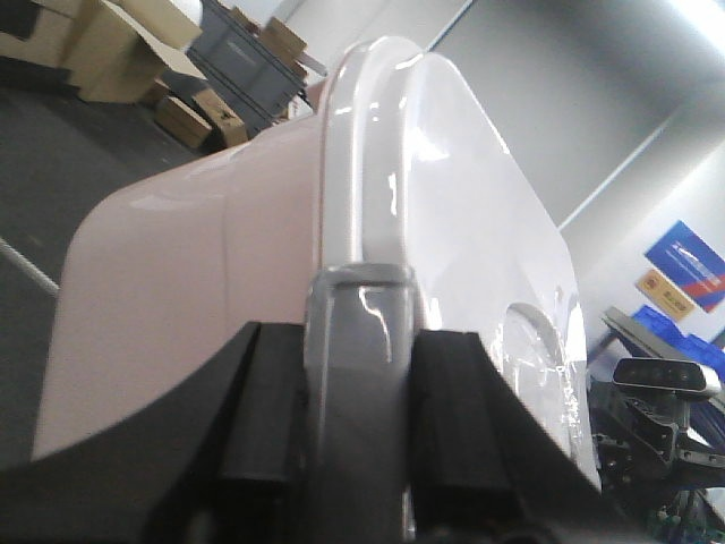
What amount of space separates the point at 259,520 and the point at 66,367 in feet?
0.514

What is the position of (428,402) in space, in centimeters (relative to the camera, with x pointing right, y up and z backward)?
(1.3, -2.5, -8.9)

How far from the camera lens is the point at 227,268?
160mm

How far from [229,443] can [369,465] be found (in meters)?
0.026

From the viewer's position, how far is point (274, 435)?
82 mm

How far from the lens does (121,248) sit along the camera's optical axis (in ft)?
0.633

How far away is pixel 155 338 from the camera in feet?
0.569

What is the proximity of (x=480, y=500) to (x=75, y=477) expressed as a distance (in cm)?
4.8

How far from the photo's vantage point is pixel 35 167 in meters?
0.867

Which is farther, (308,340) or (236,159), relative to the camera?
(236,159)

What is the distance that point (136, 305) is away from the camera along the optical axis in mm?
181

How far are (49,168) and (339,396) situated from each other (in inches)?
36.80

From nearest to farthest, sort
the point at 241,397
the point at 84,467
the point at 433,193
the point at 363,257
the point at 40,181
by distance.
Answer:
the point at 84,467 < the point at 241,397 < the point at 363,257 < the point at 433,193 < the point at 40,181

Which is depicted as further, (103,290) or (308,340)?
(103,290)

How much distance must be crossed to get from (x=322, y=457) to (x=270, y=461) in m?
0.020

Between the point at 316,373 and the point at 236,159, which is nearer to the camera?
the point at 316,373

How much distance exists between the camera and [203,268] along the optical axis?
0.543 ft

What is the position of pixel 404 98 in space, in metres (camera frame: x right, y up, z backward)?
(0.015, 0.039, -0.147)

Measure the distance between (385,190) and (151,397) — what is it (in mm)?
101

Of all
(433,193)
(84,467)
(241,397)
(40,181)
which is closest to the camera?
(84,467)

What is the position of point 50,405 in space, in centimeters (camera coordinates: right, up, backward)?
(-11.1, -5.9, -21.0)

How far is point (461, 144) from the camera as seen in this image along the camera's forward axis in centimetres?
19.0

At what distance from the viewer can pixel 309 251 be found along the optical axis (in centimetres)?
14.2
